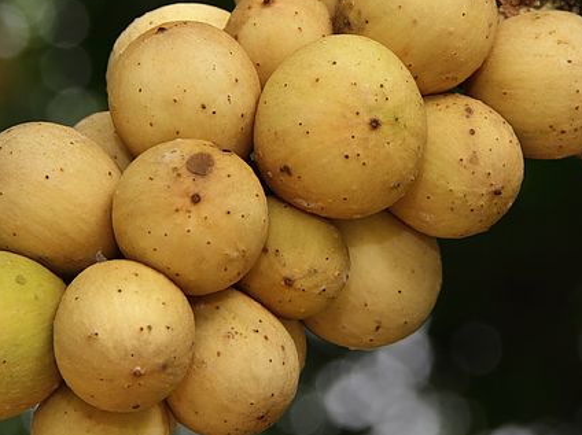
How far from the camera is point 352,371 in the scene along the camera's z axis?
1035 cm

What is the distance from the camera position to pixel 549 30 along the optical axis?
2.21 m

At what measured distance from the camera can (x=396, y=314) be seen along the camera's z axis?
7.37ft

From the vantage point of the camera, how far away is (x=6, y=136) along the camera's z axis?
2.09 m

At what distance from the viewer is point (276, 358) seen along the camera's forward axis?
6.69 ft

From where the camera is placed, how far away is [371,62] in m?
2.04

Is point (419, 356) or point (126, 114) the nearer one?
point (126, 114)

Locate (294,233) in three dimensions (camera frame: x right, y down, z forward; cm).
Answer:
(1, 3, 209)

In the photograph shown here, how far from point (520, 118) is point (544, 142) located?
61 millimetres

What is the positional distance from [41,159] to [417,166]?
25.1 inches

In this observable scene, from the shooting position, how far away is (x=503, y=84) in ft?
7.34

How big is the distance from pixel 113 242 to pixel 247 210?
0.27 meters

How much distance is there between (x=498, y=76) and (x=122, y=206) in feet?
2.43

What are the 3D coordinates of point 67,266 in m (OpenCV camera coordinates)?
(-0.39, 0.09, 2.10)

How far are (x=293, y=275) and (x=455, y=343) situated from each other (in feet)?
22.5

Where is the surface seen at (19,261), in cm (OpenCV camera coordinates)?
(-45, 7, 201)

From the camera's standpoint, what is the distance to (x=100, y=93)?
8.81m

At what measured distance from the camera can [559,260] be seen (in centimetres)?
829

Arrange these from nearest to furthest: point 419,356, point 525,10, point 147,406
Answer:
1. point 147,406
2. point 525,10
3. point 419,356

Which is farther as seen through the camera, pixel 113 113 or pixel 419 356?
pixel 419 356

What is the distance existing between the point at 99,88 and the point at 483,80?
6.63 metres

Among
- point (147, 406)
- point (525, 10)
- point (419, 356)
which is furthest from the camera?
point (419, 356)
